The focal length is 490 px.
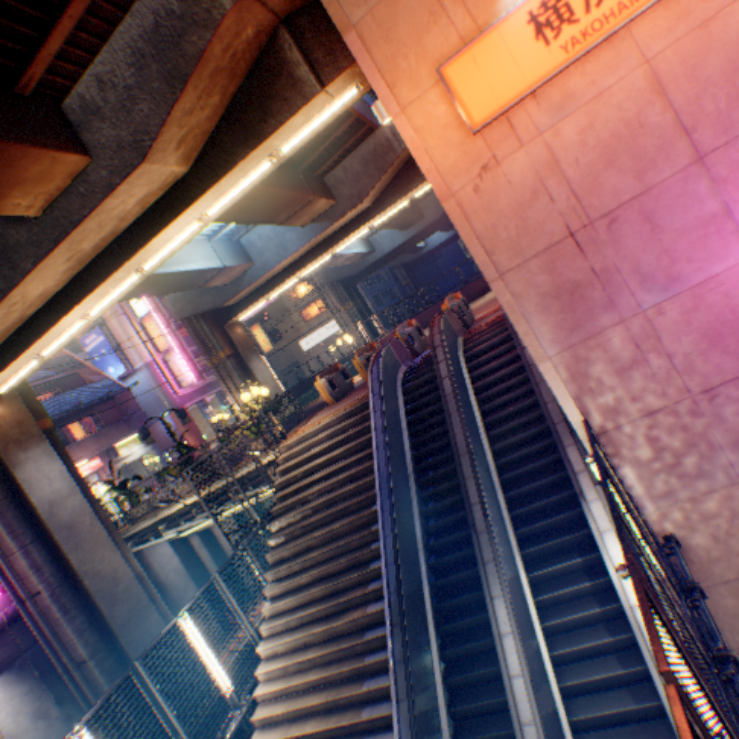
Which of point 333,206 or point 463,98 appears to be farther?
point 333,206

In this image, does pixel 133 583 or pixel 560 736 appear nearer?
pixel 560 736

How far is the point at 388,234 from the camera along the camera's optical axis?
44.3 metres

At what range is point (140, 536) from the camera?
1916 cm

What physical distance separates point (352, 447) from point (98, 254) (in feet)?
26.8

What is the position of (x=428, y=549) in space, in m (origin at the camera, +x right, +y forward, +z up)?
(1.25, 10.59, -3.86)

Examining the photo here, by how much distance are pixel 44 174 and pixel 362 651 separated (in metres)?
11.4

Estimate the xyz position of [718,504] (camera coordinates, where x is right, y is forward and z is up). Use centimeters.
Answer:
(539, 766, -207)

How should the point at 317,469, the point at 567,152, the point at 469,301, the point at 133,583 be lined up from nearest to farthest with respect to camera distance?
the point at 567,152, the point at 317,469, the point at 133,583, the point at 469,301

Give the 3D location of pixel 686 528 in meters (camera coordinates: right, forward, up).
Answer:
(5.04, 7.90, -2.52)

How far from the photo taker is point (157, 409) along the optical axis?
40.5 m

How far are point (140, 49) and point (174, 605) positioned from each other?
19.2 meters

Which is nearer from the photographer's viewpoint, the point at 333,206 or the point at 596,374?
the point at 596,374

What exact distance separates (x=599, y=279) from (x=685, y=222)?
50.7 inches

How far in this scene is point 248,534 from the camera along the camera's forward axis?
507 inches

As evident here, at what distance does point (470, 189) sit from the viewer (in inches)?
296

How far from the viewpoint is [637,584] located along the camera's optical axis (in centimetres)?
417

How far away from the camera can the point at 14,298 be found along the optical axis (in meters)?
11.7

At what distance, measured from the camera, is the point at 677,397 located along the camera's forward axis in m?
7.44

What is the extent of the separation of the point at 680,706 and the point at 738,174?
653 cm

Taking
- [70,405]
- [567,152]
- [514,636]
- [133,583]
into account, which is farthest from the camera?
[70,405]

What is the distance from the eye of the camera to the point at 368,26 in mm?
7336

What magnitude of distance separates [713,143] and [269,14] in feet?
25.9
